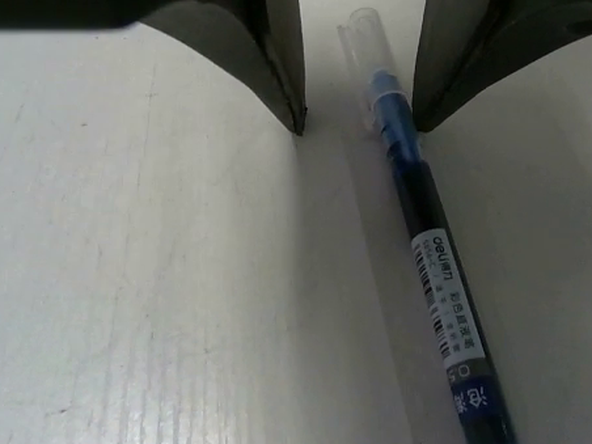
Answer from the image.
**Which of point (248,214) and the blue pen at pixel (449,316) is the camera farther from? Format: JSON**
{"result": "point (248,214)"}

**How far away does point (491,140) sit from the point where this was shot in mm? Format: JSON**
{"result_mm": 139}

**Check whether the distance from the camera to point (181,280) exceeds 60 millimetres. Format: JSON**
{"result": true}

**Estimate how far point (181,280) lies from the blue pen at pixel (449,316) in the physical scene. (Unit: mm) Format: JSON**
{"result_mm": 61}

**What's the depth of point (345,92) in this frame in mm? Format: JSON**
{"result_mm": 153}

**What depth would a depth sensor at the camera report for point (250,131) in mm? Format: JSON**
{"result_mm": 146}

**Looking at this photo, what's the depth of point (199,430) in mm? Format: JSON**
{"result_mm": 104}

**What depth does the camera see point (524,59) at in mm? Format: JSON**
{"result_mm": 86}

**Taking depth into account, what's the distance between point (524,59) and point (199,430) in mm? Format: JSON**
{"result_mm": 93}

